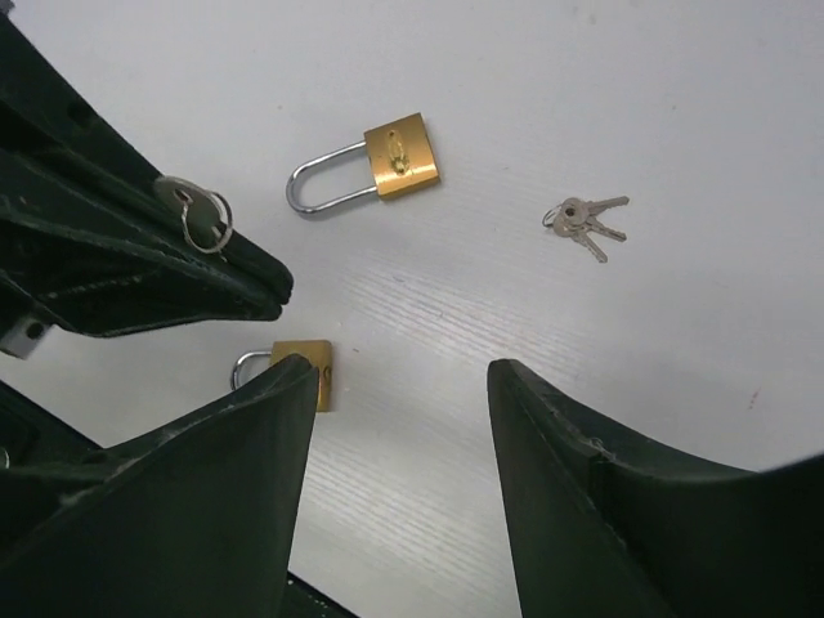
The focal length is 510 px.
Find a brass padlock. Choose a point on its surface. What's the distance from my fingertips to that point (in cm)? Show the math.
Where the fingertips would meet: pixel (400, 368), depth ~ 14.9 cm
Brass padlock: pixel (399, 148), depth ~ 36.0 cm
Ahead = object depth - fingertip depth = 36.0 - 14.9 = 21.1 cm
Right of the fingertips ~ -0.4 cm
Down from the fingertips ~ -13.0 cm
Total distance = sqrt(ahead**2 + right**2 + down**2) = sqrt(21.1**2 + (-0.4)**2 + (-13.0)**2) = 24.8 cm
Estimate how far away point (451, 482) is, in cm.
30.8
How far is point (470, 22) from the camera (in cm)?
39.3
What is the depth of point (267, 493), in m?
0.10
